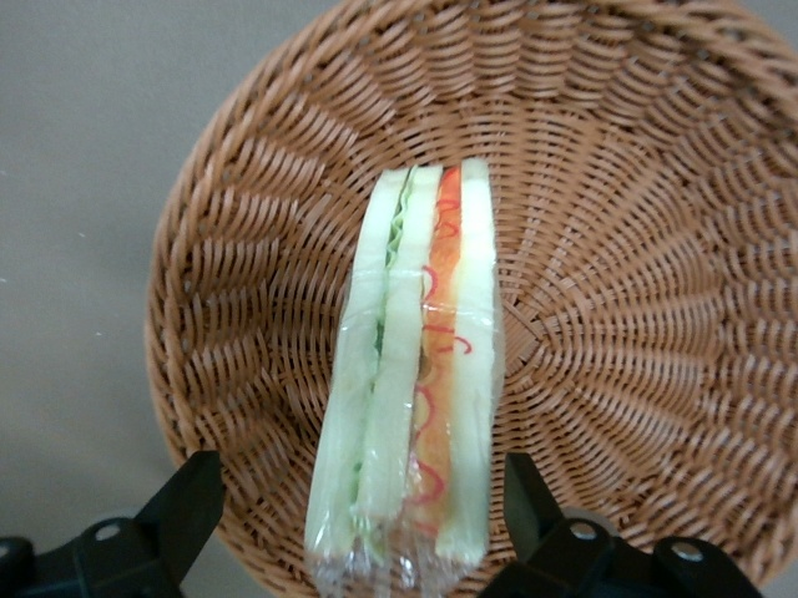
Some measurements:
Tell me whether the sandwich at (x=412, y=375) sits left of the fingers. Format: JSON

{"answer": false}

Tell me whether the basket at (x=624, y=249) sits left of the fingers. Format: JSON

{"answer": false}

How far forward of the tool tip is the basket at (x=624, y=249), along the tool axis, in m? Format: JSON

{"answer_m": 0.064}

